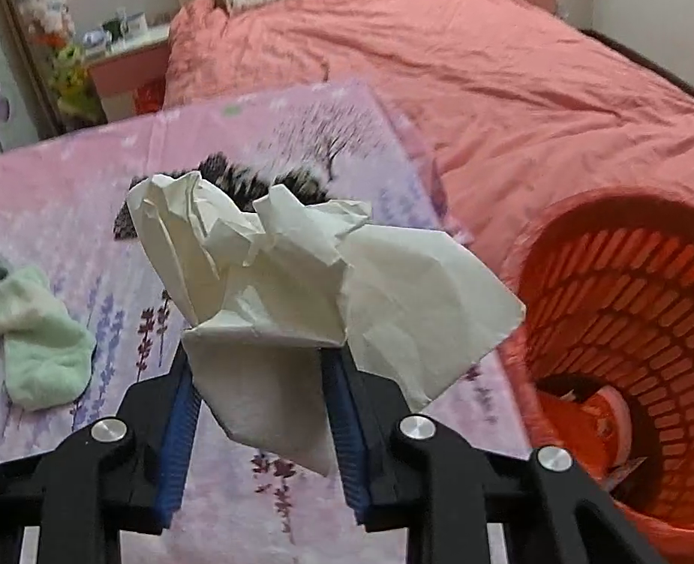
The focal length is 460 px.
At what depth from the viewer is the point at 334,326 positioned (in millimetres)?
105

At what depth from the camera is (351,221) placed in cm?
12.6

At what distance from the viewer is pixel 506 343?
0.822 feet

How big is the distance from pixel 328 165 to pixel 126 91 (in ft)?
6.312

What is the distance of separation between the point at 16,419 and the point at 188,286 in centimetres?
19.6

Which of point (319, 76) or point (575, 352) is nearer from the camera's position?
point (575, 352)

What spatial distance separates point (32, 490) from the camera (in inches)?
2.26

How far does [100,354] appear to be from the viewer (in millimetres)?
246

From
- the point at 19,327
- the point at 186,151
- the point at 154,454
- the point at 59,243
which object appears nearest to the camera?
the point at 154,454

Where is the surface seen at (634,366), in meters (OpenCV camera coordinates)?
(0.314, 0.098, 0.426)

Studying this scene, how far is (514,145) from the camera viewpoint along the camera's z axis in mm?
851

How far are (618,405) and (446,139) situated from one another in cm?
61.8

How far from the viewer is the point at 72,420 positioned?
213 millimetres

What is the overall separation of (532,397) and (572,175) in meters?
0.656

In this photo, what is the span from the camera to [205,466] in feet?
0.665

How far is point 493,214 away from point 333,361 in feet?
2.162

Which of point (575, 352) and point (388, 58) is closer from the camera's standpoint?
point (575, 352)

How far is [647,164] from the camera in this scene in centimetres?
76.6

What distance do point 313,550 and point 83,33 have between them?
8.293ft

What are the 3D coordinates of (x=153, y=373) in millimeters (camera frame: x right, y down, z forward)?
(-105, 53, 237)

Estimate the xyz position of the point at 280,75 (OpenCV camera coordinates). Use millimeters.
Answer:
(-170, -567, 1174)

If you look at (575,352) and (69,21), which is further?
(69,21)

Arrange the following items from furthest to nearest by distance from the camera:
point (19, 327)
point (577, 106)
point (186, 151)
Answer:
point (577, 106) → point (186, 151) → point (19, 327)
